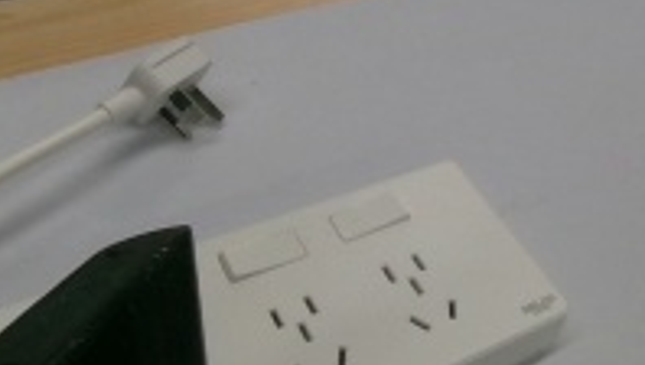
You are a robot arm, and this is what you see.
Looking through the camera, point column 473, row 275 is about 259 mm away.
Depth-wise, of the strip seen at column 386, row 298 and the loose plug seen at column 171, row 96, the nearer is the strip.
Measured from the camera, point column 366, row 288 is 253 mm away.
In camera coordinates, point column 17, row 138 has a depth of 334 mm.
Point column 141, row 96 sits 318 mm from the camera.
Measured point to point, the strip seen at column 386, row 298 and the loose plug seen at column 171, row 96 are 139 mm apart.
